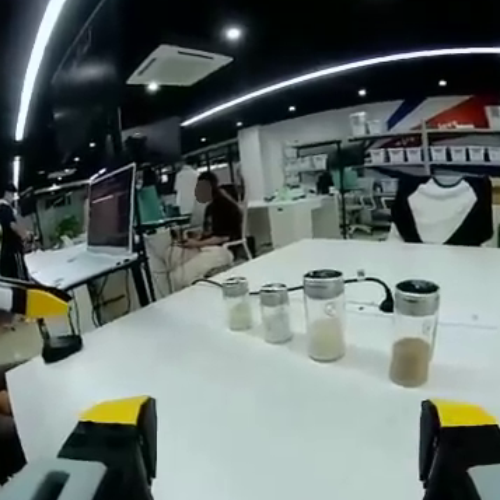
**the seasoning bottle located at (324, 285) how wide
Tell me briefly.**
The seasoning bottle located at (324, 285): about 5.1cm.

**How long is it, the seasoning bottle located at (324, 285)? Answer in a sentence.**
I'd put the seasoning bottle located at (324, 285) at 13.1cm.

**how far away is the seasoning bottle located at (324, 285) from the camera in this shot
Tell me briefly.**
Approximately 37.8cm.

